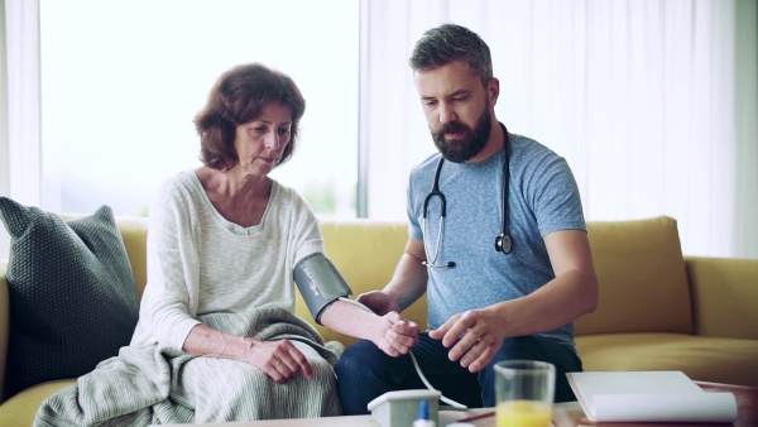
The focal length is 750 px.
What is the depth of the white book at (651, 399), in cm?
127.9
